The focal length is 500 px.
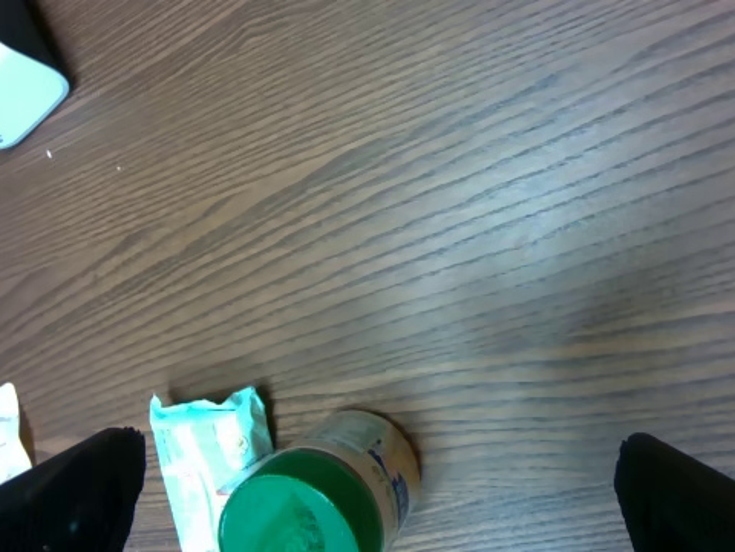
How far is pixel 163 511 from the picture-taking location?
1.083 ft

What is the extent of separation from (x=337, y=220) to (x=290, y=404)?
0.110 m

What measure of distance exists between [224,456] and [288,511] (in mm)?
93

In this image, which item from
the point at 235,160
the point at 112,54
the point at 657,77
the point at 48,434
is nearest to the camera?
the point at 657,77

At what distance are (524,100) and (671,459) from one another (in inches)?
7.57

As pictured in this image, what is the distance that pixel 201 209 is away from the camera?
0.304 m

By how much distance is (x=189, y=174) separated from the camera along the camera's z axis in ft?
1.002

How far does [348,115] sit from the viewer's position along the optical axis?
0.869 feet

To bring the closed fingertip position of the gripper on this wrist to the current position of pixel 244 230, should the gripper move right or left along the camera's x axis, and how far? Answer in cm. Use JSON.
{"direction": "left", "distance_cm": 7.4}

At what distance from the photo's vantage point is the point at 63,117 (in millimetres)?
342

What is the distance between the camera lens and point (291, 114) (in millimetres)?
277

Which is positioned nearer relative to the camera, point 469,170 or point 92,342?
point 469,170

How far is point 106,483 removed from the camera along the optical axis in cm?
8.5

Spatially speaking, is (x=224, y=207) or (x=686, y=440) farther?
(x=224, y=207)

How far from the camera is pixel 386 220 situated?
0.261 metres

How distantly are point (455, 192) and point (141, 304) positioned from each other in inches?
8.46

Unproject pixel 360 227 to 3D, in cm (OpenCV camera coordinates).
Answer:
(-0.3, -2.6, 26.6)

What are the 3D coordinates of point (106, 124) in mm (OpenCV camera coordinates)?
(-171, -99, 328)

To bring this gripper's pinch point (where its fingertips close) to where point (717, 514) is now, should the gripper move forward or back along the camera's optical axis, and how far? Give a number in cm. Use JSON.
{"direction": "back", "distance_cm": 2.9}

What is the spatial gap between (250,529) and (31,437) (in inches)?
10.47

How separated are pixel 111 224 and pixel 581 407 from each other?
0.996ft

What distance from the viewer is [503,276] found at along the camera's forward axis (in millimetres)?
240

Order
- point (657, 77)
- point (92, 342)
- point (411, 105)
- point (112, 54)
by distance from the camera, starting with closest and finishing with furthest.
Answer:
point (657, 77)
point (411, 105)
point (112, 54)
point (92, 342)

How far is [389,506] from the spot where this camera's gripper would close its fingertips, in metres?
0.133

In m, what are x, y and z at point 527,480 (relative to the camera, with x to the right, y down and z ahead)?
(0.079, 0.101, 0.242)

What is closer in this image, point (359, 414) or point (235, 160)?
point (359, 414)

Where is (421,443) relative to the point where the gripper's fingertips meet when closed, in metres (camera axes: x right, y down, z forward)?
(0.026, 0.054, 0.166)
